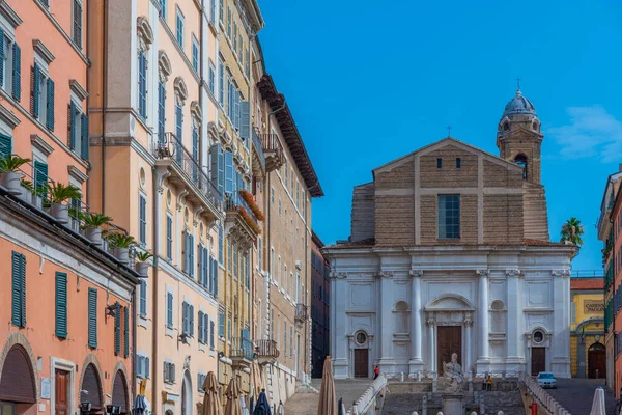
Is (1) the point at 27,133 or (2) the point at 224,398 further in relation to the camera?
(2) the point at 224,398

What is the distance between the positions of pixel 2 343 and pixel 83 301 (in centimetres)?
507

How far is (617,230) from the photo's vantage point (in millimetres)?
70125

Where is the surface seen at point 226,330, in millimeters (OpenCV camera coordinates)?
(-2929, 4258, 47938)

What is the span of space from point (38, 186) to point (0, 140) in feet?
4.17

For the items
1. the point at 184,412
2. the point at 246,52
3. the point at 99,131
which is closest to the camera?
the point at 99,131

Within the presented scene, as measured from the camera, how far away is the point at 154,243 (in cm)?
3456

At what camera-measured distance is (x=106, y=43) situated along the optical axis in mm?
31766

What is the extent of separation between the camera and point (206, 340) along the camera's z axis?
140 ft

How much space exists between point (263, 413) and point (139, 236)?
776 cm

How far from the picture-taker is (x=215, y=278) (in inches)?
1748

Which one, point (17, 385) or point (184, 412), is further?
point (184, 412)

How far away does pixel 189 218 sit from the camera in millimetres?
39500

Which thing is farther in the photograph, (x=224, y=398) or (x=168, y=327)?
(x=224, y=398)

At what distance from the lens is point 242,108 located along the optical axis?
5294 cm

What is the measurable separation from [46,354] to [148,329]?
1116cm

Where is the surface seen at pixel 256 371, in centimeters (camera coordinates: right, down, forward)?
(-217, 654, 5503)

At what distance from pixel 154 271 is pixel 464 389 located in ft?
152

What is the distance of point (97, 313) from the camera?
26.3m

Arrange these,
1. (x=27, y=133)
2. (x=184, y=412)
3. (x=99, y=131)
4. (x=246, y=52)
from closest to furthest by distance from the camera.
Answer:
(x=27, y=133), (x=99, y=131), (x=184, y=412), (x=246, y=52)

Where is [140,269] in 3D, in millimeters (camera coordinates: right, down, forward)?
(-3805, 1376, 30859)

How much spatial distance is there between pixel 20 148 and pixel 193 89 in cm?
1593

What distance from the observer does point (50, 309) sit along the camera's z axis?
75.5 ft
